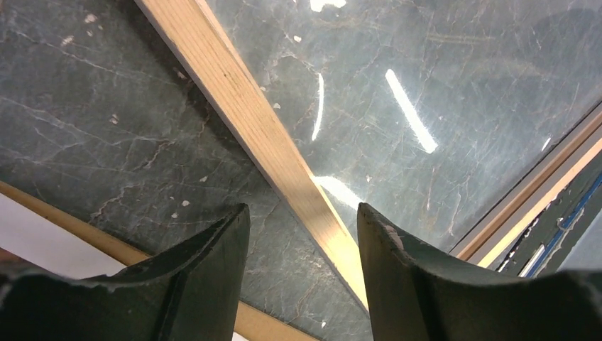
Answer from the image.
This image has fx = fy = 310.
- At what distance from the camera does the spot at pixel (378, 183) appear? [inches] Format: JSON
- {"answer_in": 7.5}
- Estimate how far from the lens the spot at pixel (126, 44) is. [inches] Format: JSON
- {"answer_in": 4.3}
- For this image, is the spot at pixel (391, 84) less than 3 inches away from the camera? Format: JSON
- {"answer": false}
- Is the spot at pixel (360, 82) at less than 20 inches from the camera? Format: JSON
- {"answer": true}
